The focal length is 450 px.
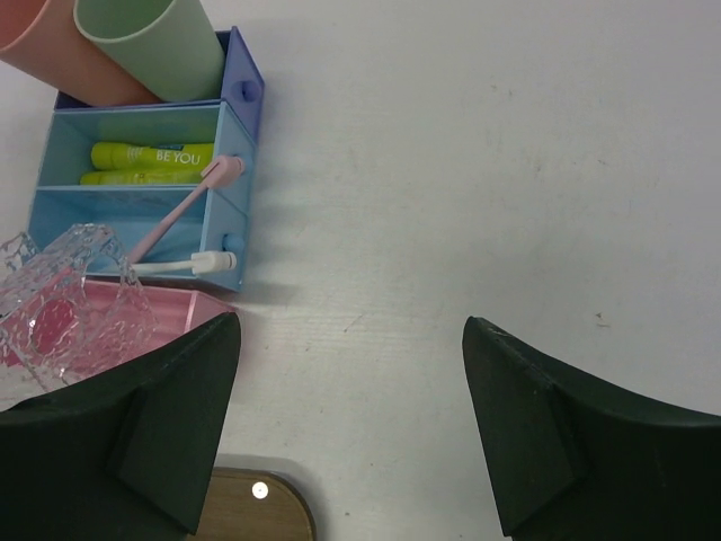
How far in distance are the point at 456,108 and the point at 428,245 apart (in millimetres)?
138

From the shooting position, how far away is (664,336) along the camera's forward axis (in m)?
0.344

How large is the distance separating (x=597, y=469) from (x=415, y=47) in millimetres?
452

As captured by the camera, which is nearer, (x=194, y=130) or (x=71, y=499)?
(x=71, y=499)

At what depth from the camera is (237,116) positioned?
1.272 ft

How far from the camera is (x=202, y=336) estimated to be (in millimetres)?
117

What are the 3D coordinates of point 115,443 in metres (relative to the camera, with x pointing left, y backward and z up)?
(0.040, -0.073, -0.029)

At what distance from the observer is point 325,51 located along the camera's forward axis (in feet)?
1.499

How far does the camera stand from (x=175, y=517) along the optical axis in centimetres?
9.6

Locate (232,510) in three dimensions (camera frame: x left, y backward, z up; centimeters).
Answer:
(9.5, -33.4, -18.3)

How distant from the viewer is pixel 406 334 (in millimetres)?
373

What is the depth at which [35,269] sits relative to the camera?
0.270 m

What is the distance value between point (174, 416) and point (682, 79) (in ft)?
1.605

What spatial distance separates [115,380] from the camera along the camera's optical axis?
8.8cm

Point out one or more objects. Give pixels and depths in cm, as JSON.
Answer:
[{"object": "smooth mint-green cup", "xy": [147, 44], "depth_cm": 31.4}, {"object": "white toothbrush", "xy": [180, 265], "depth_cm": 33.7}, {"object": "pink bin", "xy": [180, 304], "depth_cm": 35.8}, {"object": "pink toothbrush", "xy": [223, 171], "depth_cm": 32.8}]

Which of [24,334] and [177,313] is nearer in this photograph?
[24,334]

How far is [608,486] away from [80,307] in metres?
0.307

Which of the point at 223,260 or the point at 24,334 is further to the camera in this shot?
the point at 223,260
